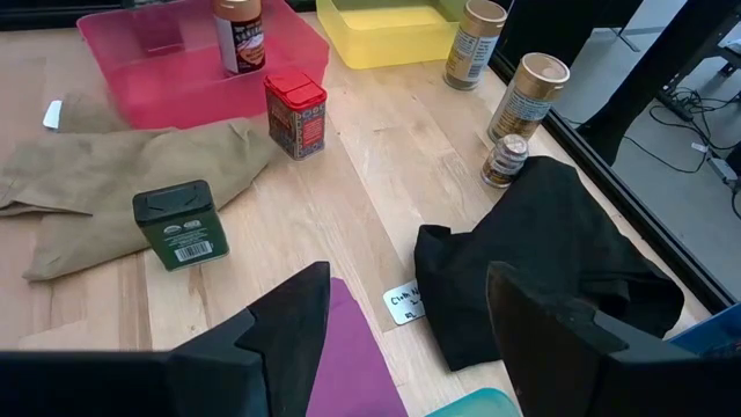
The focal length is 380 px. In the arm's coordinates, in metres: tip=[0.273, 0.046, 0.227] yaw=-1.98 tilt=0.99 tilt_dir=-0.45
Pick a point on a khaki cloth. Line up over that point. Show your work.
Khaki cloth: pixel (73, 175)
Spot straight below the gripper: (369, 402)
Gap right in the picture ≈ -0.300 m
Gap up in the picture ≈ 0.198 m
Picture right, in the arm's axes = (cos(yaw), sin(yaw)) = (cos(-1.98), sin(-1.98)) = (-0.398, -0.917)
Picture up, in the arm's axes = (-sin(yaw), cos(yaw)) = (0.917, -0.398)
Move = gap right · picture right + gap up · picture up = -0.300 · (-0.398, -0.917) + 0.198 · (0.917, -0.398) = (0.301, 0.196) m
New position = tip + move = (0.273, 0.046) + (0.301, 0.196) = (0.574, 0.242) m
Distance to move = √(0.301² + 0.196²) = 0.359 m
Lined up to begin with (within 0.02 m)? 0.359 ≥ 0.02, so no
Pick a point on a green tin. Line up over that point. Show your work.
Green tin: pixel (176, 216)
Spot straight below the gripper: (369, 402)
Gap right in the picture ≈ -0.157 m
Gap up in the picture ≈ 0.121 m
Picture right, in the arm's axes = (cos(yaw), sin(yaw)) = (cos(-1.98), sin(-1.98)) = (-0.398, -0.917)
Picture up, in the arm's axes = (-sin(yaw), cos(yaw)) = (0.917, -0.398)
Move = gap right · picture right + gap up · picture up = -0.157 · (-0.398, -0.917) + 0.121 · (0.917, -0.398) = (0.173, 0.096) m
New position = tip + move = (0.273, 0.046) + (0.173, 0.096) = (0.446, 0.142) m
Distance to move = √(0.173² + 0.096²) = 0.198 m
Lined up to begin with (within 0.02 m)? 0.198 ≥ 0.02, so no
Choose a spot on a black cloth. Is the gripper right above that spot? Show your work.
Black cloth: pixel (547, 231)
Spot straight below the gripper: (369, 402)
Gap right in the picture ≈ 0.183 m
Gap up in the picture ≈ 0.164 m
Picture right, in the arm's axes = (cos(yaw), sin(yaw)) = (cos(-1.98), sin(-1.98)) = (-0.398, -0.917)
Picture up, in the arm's axes = (-sin(yaw), cos(yaw)) = (0.917, -0.398)
Move = gap right · picture right + gap up · picture up = 0.183 · (-0.398, -0.917) + 0.164 · (0.917, -0.398) = (0.078, -0.233) m
New position = tip + move = (0.273, 0.046) + (0.078, -0.233) = (0.351, -0.187) m
Distance to move = √(0.078² + (-0.233)²) = 0.246 m
Lined up (within 0.02 m)? 0.246 ≥ 0.02, so no
